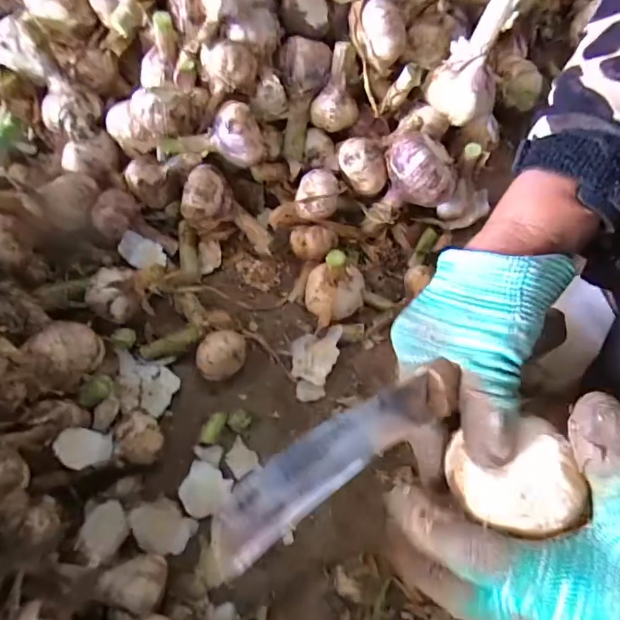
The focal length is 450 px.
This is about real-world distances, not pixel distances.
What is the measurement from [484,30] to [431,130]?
0.093m

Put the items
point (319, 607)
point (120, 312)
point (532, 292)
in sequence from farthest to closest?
point (120, 312)
point (319, 607)
point (532, 292)

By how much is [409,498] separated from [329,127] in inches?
13.96

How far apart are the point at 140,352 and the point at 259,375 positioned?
0.110m

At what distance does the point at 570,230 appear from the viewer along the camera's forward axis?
0.733ft

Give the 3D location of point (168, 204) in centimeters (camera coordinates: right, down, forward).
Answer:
(-14.1, -10.5, 45.1)

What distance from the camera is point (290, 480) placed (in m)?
0.180

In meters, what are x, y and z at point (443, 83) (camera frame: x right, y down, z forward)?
(0.125, -0.212, 0.425)

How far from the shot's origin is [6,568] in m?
0.259

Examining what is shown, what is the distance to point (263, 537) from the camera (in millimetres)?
175

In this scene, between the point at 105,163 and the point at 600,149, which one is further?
the point at 105,163

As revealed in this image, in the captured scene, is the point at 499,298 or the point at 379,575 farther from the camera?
the point at 379,575

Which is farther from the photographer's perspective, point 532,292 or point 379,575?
point 379,575

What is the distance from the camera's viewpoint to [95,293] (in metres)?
0.389

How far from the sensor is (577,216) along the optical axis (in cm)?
21.9

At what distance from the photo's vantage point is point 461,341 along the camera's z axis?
214 mm

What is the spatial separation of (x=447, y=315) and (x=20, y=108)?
471 millimetres

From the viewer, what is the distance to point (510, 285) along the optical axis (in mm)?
210

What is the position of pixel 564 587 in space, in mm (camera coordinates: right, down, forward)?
(98, 107, 175)

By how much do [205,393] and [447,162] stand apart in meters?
0.300

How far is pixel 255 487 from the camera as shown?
17.3 centimetres

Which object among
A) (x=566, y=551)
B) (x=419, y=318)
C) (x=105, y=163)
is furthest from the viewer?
(x=105, y=163)

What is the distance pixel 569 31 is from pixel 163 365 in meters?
0.624
